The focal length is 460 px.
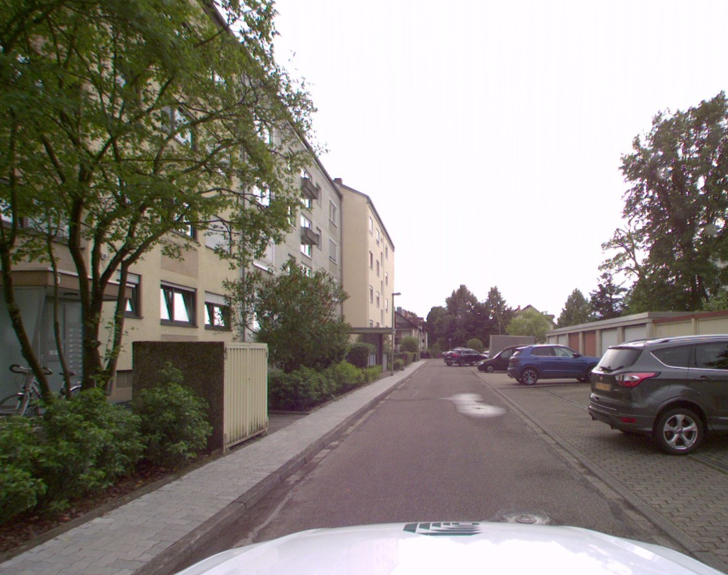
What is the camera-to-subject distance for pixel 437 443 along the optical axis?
22.9 feet

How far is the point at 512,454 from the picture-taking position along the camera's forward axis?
611cm

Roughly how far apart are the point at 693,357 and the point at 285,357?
885 centimetres

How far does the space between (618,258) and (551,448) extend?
3937cm

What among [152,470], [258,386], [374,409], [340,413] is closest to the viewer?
[152,470]

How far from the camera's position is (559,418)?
9117 millimetres

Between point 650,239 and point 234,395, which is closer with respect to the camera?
point 234,395

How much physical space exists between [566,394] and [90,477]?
42.8ft

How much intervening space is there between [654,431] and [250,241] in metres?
6.77

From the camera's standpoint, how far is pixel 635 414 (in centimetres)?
602

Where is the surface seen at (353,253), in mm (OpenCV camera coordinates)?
(-516, -2434, 36990)

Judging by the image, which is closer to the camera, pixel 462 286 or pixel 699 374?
pixel 699 374

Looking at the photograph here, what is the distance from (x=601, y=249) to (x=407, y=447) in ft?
136

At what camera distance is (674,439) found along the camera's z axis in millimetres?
5879

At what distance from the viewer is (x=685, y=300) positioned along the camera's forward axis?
3076 centimetres

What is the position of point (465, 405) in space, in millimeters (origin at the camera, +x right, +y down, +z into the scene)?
(2750, 3117, 11976)

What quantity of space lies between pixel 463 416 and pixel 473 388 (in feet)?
23.8

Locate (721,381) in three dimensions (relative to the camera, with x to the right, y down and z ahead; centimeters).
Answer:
(510, 128, 585)

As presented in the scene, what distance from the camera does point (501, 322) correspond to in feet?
217

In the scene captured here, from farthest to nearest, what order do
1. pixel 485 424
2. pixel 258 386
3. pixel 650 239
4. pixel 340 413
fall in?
pixel 650 239 > pixel 340 413 > pixel 485 424 > pixel 258 386

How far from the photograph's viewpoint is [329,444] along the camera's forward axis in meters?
7.70

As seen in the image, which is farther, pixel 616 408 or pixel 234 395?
pixel 234 395

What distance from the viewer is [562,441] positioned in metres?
6.86
